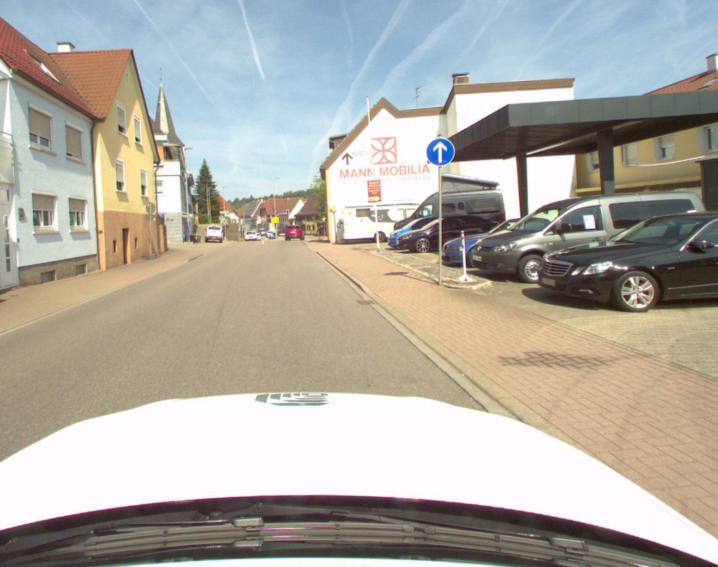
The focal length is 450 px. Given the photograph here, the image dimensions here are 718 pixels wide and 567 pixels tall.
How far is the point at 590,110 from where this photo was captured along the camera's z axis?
13819 millimetres

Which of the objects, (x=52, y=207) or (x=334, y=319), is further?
(x=52, y=207)

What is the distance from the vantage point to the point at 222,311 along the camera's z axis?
314 inches

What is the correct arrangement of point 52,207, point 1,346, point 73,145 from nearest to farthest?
point 1,346
point 52,207
point 73,145

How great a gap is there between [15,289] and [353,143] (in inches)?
1004

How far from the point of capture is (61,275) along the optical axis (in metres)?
13.7

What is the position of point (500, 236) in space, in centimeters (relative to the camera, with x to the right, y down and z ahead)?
(317, -113, 1101)

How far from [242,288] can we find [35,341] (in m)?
5.07

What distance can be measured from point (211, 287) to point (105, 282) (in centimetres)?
468

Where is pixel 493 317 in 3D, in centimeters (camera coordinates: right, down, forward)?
(197, 46, 740)

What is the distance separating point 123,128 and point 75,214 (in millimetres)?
6117

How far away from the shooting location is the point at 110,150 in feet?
56.8

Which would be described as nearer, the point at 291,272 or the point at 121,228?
the point at 291,272

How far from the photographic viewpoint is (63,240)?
13824 millimetres

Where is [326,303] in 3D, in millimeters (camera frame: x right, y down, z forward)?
(-707, 373, 9014)

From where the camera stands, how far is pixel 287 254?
23999 mm

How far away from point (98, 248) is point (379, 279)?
12.2 m

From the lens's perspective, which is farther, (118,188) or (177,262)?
(177,262)

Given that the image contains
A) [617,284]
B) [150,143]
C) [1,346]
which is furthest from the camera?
[150,143]

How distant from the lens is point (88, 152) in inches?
622

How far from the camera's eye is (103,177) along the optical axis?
16.6 m

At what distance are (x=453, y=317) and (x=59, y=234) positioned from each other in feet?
42.6

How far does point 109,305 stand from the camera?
9.16m
